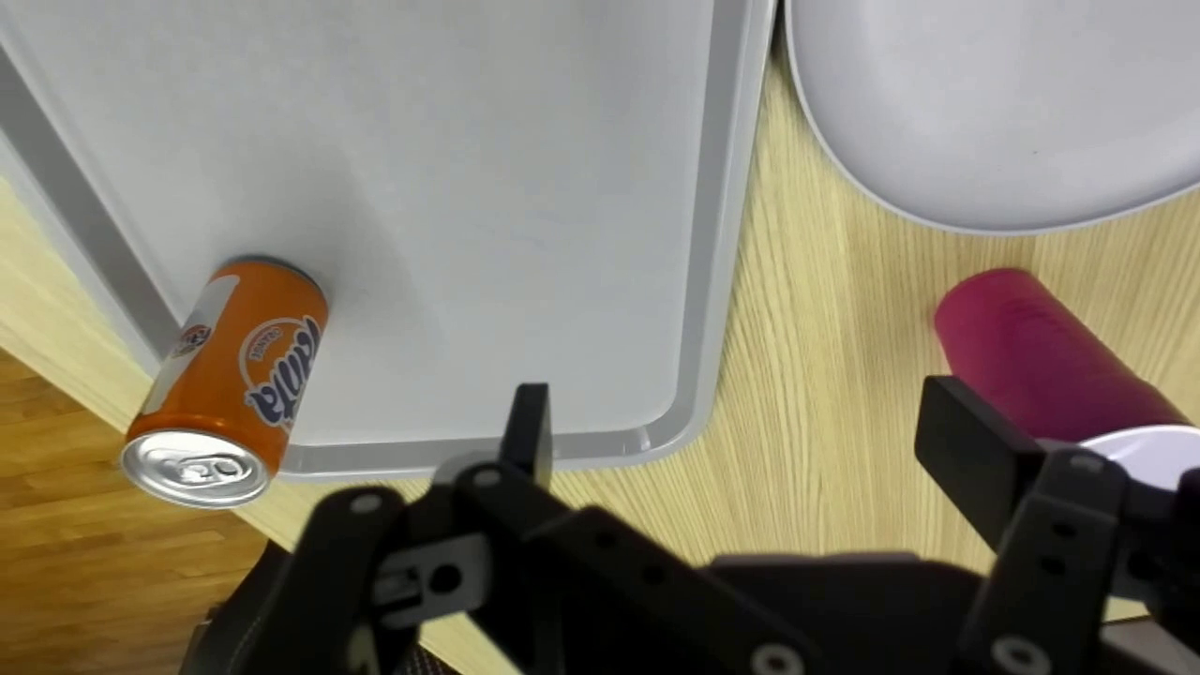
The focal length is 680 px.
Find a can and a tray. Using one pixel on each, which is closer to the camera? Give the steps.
Can: at (210, 429), depth ≈ 26.1 cm
Tray: at (481, 156), depth ≈ 29.7 cm
Compare the depths: 26.1 < 29.7
Closer: can
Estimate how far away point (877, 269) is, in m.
0.361
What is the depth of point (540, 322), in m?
0.370
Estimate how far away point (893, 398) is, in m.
0.440
